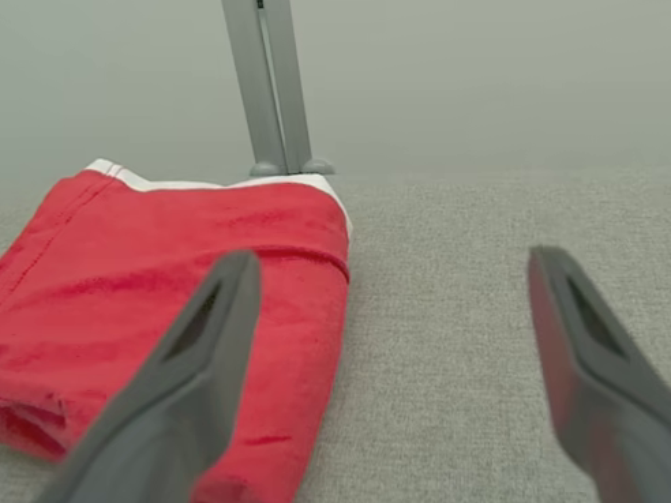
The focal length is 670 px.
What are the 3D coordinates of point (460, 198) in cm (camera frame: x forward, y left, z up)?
(43.2, -8.1, 3.5)

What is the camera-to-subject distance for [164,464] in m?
0.077

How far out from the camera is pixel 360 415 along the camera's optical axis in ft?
0.890

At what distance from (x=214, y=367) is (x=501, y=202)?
1.159ft

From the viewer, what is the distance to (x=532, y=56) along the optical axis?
2.371 feet

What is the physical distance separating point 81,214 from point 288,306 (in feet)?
0.379

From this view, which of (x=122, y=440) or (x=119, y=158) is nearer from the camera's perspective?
(x=122, y=440)

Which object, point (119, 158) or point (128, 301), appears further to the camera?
point (119, 158)

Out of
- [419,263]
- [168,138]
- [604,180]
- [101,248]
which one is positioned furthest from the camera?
[168,138]

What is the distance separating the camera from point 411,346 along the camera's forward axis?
301 millimetres

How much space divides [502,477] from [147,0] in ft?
2.269

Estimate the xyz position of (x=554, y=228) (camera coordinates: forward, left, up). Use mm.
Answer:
(379, -125, 13)

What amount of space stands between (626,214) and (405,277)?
0.472 ft

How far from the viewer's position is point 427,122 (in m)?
0.783

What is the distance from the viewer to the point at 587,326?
0.090 metres

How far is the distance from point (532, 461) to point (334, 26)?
600mm

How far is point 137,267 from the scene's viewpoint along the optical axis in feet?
0.924

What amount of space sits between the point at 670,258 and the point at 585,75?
0.444m

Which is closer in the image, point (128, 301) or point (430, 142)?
point (128, 301)

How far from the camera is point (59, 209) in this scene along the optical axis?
1.062 feet

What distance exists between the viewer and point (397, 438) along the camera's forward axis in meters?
0.260

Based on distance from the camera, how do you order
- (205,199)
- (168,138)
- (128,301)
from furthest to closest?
(168,138), (205,199), (128,301)

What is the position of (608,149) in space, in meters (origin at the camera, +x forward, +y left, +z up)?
(0.764, -0.318, 0.119)
